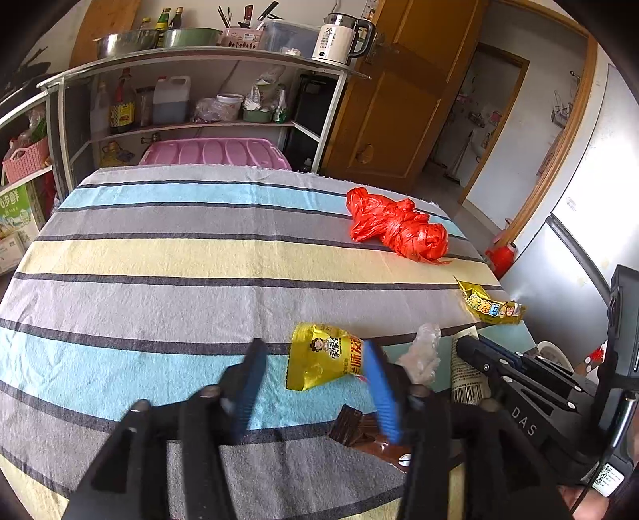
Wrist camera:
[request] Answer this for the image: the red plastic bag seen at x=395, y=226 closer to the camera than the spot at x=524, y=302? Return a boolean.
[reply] True
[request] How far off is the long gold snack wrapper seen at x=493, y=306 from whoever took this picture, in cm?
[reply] 19.6 cm
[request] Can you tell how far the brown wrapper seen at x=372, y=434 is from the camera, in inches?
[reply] 4.1 in
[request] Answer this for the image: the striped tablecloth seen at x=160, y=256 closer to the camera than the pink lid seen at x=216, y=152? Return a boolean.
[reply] True
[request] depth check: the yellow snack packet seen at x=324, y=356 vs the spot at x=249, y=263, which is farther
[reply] The spot at x=249, y=263
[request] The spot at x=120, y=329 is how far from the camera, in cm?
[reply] 11.4 cm
